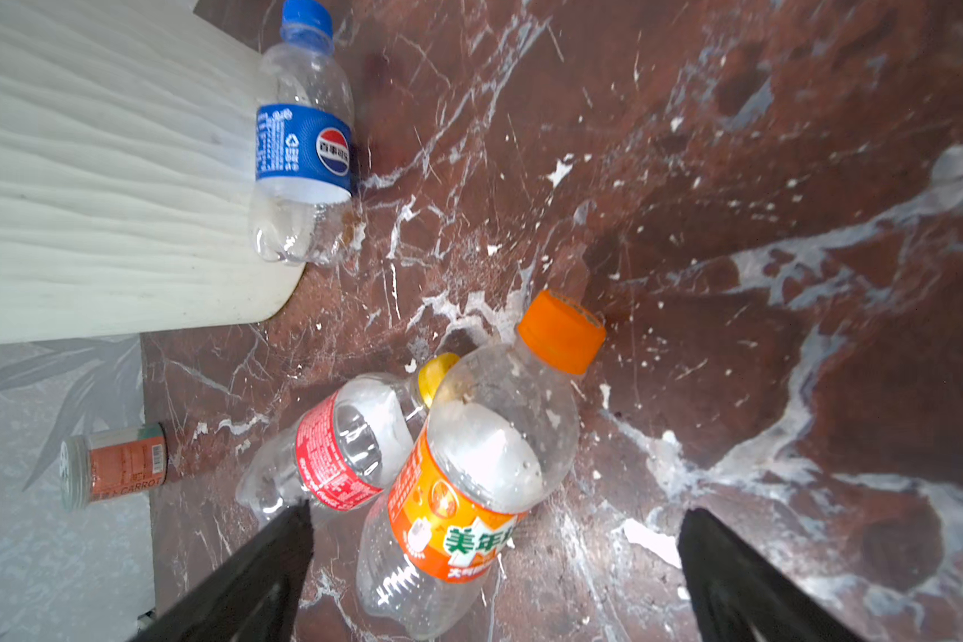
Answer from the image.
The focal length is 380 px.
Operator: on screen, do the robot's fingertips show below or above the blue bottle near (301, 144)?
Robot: below
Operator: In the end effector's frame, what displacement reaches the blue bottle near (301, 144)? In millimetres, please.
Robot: left 111 millimeters; up 68 millimeters; forward 185 millimeters
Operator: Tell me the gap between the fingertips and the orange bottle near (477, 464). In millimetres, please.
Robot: 44 millimeters
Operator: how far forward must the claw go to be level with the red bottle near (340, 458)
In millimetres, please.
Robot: 78 millimeters
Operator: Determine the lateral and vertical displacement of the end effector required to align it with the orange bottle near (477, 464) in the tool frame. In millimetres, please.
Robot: left 3 millimeters; down 22 millimeters
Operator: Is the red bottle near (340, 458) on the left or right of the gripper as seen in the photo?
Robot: left
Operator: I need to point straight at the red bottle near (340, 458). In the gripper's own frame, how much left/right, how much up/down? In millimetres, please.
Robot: left 74 millimeters; down 62 millimeters
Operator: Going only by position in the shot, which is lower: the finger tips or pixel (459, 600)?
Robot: pixel (459, 600)
